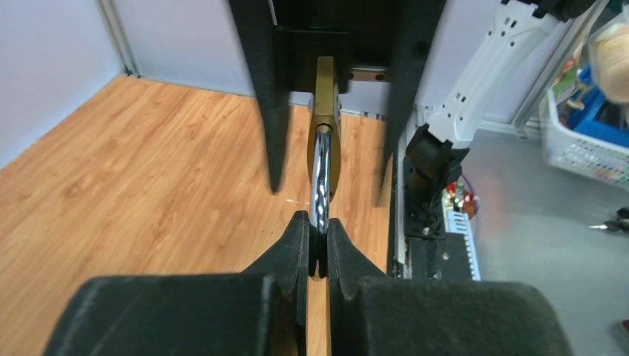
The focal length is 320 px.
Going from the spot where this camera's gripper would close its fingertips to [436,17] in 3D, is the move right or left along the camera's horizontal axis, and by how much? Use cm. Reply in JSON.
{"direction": "right", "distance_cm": 5.1}

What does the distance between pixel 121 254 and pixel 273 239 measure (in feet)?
0.749

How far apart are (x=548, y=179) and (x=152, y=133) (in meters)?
0.838

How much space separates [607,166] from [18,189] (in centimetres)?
108.8

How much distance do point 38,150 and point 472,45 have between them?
0.915 meters

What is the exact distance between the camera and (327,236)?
0.112m

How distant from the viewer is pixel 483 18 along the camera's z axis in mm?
652

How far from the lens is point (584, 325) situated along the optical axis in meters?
0.457

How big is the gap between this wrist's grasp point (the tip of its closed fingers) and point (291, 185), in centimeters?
45.4

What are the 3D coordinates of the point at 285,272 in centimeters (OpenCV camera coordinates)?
(-0.9, 2.3, 7.9)

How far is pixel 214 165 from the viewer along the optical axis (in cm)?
62.0

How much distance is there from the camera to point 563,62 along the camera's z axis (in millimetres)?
663

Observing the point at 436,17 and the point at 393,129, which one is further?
the point at 393,129

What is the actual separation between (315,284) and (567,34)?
2.265ft

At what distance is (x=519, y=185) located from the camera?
64.9cm

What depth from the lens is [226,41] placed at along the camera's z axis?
0.781m

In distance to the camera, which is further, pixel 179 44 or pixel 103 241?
pixel 179 44

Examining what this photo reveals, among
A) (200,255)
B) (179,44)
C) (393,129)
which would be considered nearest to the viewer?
(393,129)

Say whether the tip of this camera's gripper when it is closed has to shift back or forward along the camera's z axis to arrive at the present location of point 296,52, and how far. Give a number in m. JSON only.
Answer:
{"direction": "forward", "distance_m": 0.029}

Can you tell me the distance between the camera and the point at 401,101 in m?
0.155

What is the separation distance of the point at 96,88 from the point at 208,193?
468 millimetres

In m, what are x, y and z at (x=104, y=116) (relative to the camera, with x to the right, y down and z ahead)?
(-0.473, -0.142, 0.697)

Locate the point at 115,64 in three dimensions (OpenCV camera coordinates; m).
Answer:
(-0.531, -0.302, 0.822)

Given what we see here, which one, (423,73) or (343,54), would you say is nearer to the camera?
(423,73)

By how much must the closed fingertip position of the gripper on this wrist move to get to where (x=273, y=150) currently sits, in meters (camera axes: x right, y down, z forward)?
(-0.024, -0.035, 0.020)

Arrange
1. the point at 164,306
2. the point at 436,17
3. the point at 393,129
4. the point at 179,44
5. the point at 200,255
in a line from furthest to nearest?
1. the point at 179,44
2. the point at 200,255
3. the point at 393,129
4. the point at 436,17
5. the point at 164,306

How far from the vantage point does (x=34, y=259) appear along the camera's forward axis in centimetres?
46.3
